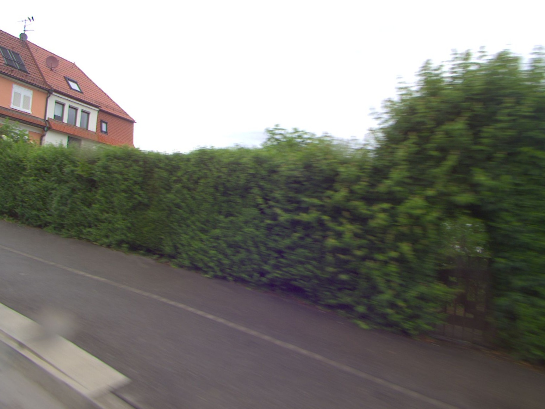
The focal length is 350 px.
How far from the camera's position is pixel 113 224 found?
7.82 m

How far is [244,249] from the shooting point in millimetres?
6361

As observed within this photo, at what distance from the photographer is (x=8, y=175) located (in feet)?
32.4

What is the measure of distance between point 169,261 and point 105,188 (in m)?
2.49

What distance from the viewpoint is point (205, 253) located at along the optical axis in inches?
264

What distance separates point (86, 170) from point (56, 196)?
4.13 ft

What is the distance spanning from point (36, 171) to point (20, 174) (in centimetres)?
108

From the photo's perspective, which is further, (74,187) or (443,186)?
(74,187)

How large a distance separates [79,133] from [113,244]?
1041 inches

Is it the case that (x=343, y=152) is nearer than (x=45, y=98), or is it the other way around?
(x=343, y=152)

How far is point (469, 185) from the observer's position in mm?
4947

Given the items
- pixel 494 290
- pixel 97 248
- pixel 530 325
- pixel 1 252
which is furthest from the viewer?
pixel 97 248

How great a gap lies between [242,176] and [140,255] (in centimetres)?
310

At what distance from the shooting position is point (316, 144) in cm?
713

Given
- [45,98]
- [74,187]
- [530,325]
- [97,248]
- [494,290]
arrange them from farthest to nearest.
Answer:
[45,98], [74,187], [97,248], [494,290], [530,325]

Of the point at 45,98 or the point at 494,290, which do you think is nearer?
the point at 494,290

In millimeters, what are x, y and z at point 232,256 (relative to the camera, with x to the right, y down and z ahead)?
(-748, 930, 6439)

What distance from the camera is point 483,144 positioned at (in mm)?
4788

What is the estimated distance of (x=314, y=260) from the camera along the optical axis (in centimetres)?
573

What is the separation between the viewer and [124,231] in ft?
25.0

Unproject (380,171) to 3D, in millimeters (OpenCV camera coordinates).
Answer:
(1641, -484, 5421)

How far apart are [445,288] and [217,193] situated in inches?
168

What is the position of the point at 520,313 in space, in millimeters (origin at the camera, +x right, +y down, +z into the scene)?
(3248, 1377, 4705)
